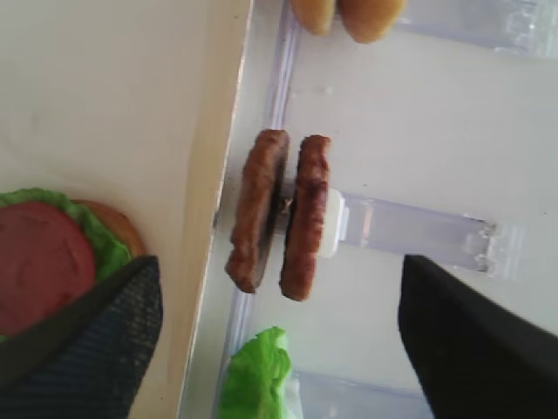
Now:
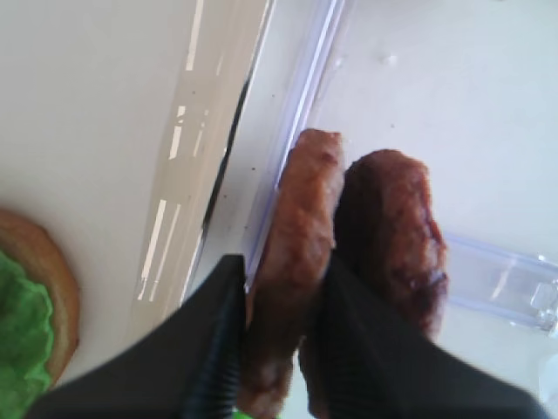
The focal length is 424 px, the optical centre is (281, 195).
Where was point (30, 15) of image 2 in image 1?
[115, 91]
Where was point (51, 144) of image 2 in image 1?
[128, 163]
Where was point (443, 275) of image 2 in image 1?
[323, 182]
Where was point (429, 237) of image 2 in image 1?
[318, 166]
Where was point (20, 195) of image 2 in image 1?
[111, 195]
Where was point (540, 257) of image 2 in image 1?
[465, 214]
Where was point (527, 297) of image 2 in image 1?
[459, 244]
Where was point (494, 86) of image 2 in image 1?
[401, 98]
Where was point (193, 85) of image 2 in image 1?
[207, 119]
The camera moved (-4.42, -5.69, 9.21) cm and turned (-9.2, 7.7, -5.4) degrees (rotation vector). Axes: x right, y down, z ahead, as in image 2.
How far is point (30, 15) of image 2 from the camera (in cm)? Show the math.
In image 1: (115, 91)
Lens distortion: small
Without the rotation = (115, 91) rotated by (9.2, -7.7, 5.4) degrees = (48, -15)
Disparity in y = -15 − 15 = -30 px
Pixels from centre = -15 − 195 = -210 px
Depth = (focal length × move down − pixels from centre × move ahead) / disparity = (424 × (-5.69) − (-210) × 9.21) / (-30) = (-2412.56 − (-1934.1)) / (-30) = -478.46 / (-30) = 15.9 cm
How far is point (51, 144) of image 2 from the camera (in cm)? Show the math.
In image 1: (128, 163)
Lens distortion: small
Without the rotation = (128, 163) rotated by (9.2, -7.7, 5.4) degrees = (62, 70)
Disparity in y = 70 − 144 = -74 px
Pixels from centre = 70 − 195 = -125 px
Depth = (focal length × move down − pixels from centre × move ahead) / disparity = (424 × (-5.69) − (-125) × 9.21) / (-74) = (-2412.56 − (-1151.25)) / (-74) = -1261.31 / (-74) = 17.0 cm
